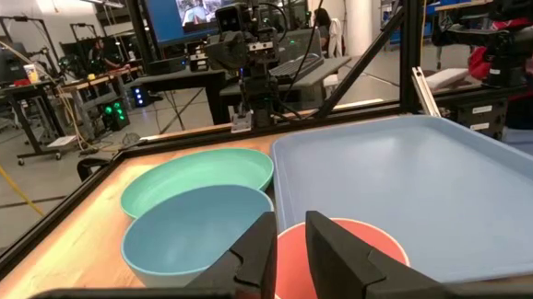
If I pad the canvas so the tray seen at 408,174 ends up centred, which side needs the extra padding, right or left?
=> right
If someone accidentally deleted half the image and the part of the tray seen at 408,174 vanished, which half went, right or left?
=> right
